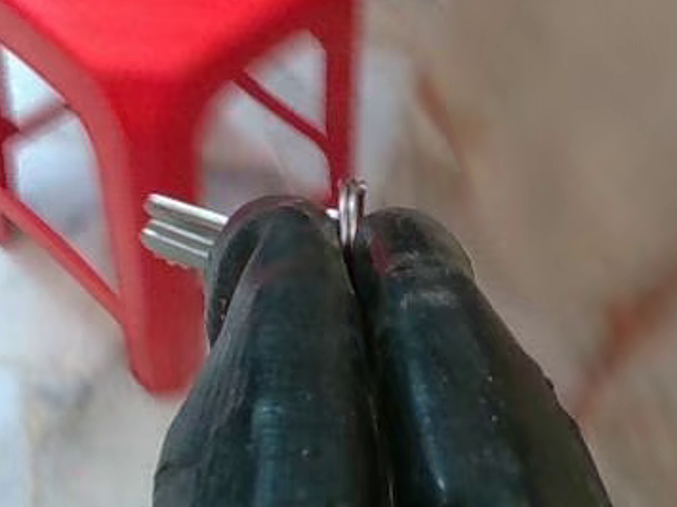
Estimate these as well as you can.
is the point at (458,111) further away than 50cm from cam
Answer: No
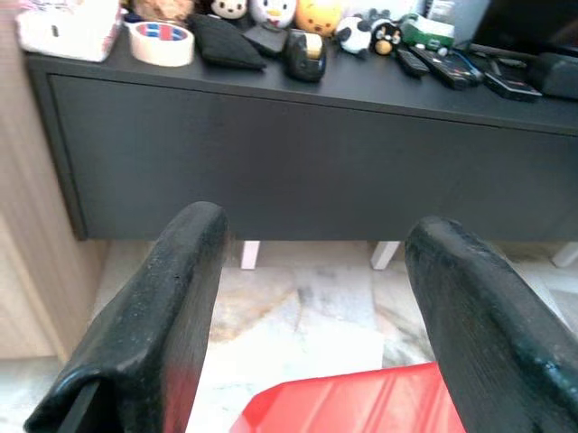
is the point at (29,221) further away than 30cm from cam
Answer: Yes
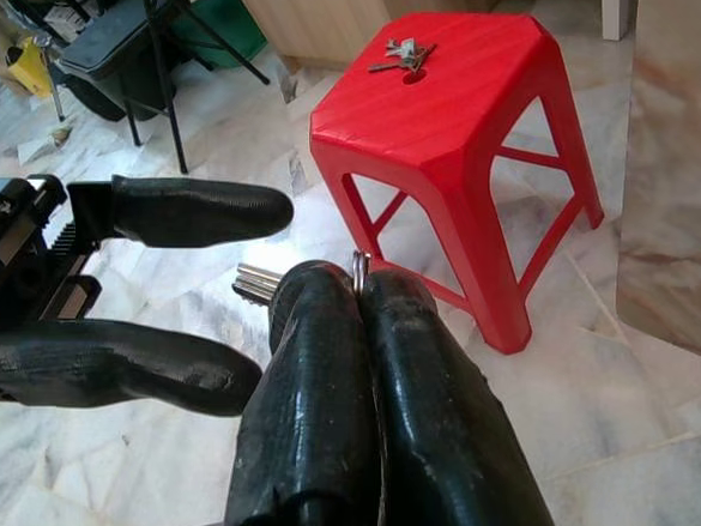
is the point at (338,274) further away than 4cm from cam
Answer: Yes
